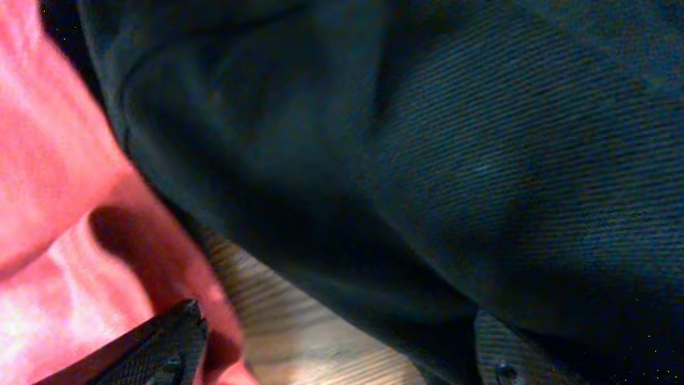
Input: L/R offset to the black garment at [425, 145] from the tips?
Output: right 21 mm
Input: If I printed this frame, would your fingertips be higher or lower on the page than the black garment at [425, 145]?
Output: lower
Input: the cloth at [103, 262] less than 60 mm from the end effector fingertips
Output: no
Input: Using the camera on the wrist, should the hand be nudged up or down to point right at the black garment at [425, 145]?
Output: up
